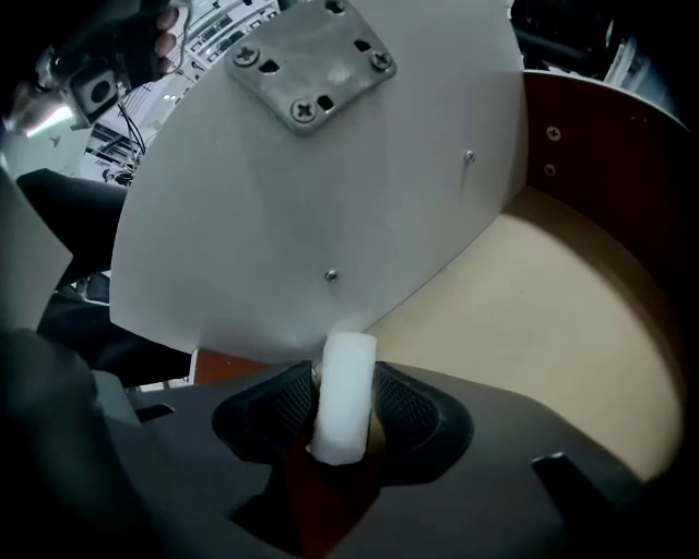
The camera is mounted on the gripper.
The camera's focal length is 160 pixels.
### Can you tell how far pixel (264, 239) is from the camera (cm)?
6.0 centimetres

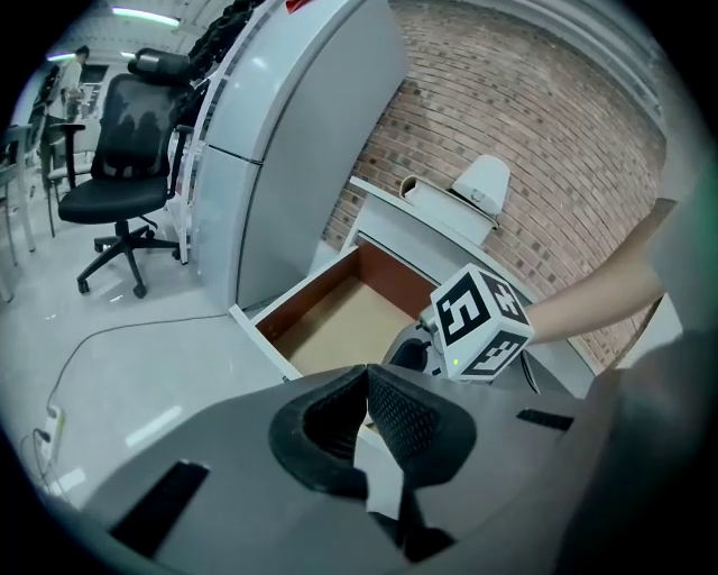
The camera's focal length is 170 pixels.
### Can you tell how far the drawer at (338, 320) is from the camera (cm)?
37.4 centimetres

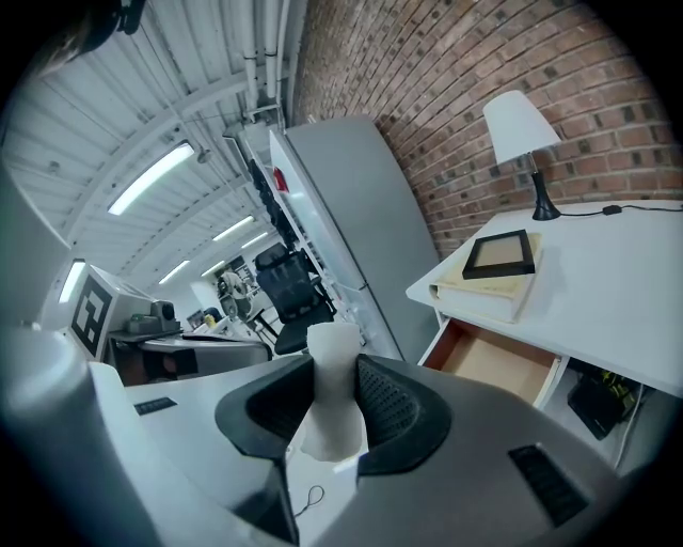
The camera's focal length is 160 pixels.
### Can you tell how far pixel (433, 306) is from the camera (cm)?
30.8 centimetres

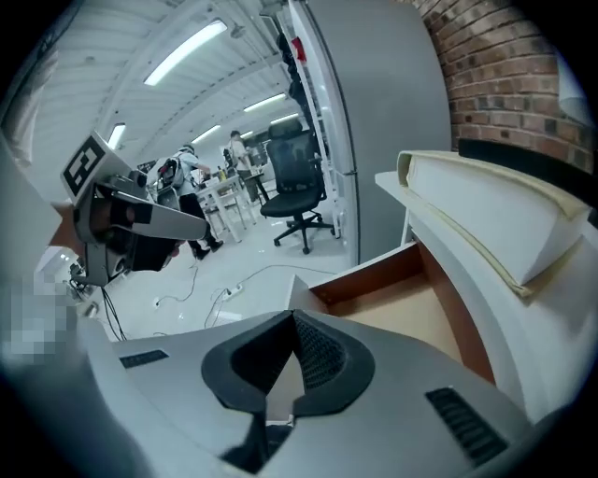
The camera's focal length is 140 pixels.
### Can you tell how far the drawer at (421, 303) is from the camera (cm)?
22.5 centimetres

